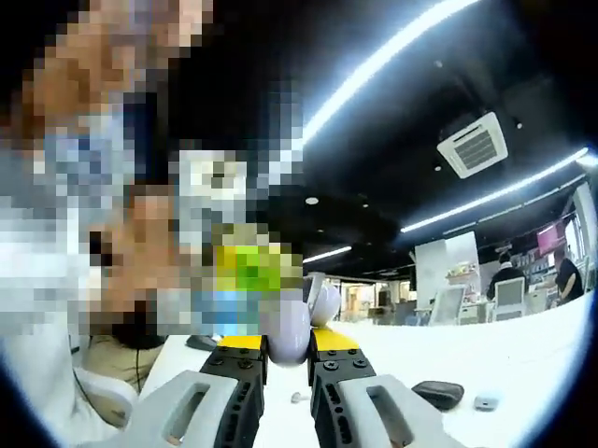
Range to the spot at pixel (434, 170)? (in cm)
210.6
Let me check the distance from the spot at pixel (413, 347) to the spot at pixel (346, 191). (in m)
2.805
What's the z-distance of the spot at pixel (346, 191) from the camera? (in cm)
302.6
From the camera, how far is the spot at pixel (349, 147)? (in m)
2.190
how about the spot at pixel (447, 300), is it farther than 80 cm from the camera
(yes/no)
Yes.
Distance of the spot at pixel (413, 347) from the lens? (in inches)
18.9
